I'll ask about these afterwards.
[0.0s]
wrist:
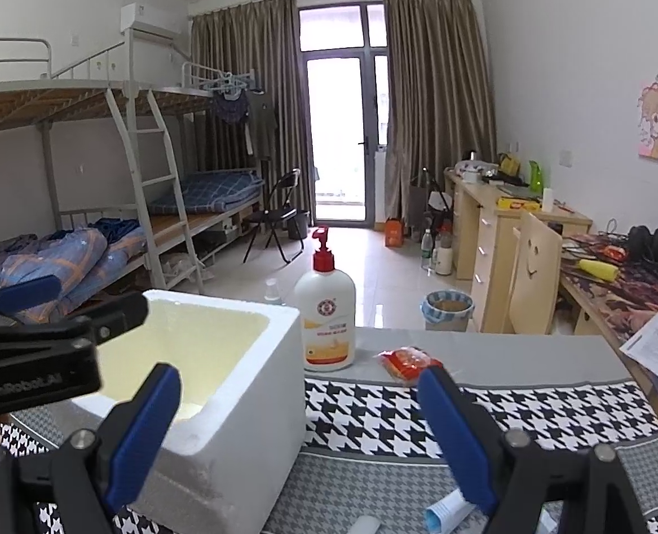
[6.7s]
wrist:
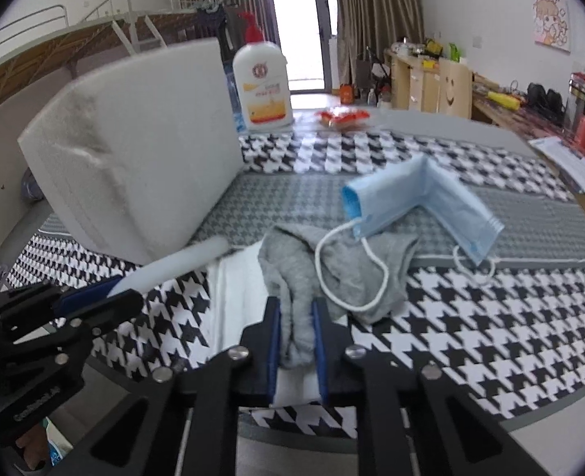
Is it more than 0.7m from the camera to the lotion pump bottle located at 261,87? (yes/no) no
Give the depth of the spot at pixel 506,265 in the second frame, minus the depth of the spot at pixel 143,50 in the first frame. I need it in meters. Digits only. -2.52
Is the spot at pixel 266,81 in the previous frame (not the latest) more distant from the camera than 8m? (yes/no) no
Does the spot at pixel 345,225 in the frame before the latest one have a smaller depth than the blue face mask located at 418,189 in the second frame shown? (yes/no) no
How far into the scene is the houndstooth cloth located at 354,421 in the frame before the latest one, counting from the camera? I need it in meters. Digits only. 0.37
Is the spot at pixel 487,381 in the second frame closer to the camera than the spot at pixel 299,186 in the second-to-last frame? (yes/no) yes
